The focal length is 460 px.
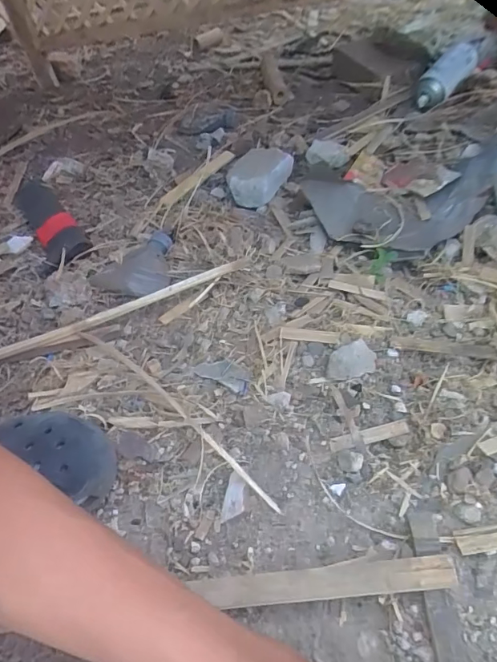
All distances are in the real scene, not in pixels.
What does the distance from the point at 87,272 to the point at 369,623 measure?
52.1cm

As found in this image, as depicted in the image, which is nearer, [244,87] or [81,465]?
[81,465]

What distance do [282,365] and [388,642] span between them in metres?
0.25

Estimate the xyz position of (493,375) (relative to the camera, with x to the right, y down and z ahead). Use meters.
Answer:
(0.242, 0.044, 0.455)

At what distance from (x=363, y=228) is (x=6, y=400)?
51.1 cm

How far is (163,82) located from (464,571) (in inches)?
47.04

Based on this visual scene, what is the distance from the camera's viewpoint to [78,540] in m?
0.27

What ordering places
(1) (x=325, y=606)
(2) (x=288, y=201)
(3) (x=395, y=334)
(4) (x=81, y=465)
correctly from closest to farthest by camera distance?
(1) (x=325, y=606)
(4) (x=81, y=465)
(3) (x=395, y=334)
(2) (x=288, y=201)

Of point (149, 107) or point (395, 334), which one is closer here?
point (395, 334)

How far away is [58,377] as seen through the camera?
515 mm

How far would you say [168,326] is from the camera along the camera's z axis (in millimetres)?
564

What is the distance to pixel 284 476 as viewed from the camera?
0.42 metres

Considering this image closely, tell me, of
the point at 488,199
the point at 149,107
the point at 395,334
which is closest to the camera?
the point at 395,334

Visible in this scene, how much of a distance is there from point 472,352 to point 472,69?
2.300ft

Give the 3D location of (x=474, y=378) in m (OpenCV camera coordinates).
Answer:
(0.224, 0.047, 0.456)

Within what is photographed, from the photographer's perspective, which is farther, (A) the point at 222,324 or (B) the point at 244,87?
(B) the point at 244,87

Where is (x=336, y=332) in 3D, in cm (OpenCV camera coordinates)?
(9.5, 0.1, 50.0)

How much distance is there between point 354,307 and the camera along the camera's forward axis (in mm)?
531

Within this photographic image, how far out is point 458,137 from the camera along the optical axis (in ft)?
2.51

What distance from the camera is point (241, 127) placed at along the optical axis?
90.0cm

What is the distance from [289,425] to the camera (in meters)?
0.44

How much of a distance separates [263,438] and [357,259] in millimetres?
288

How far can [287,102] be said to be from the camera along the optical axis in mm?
1030
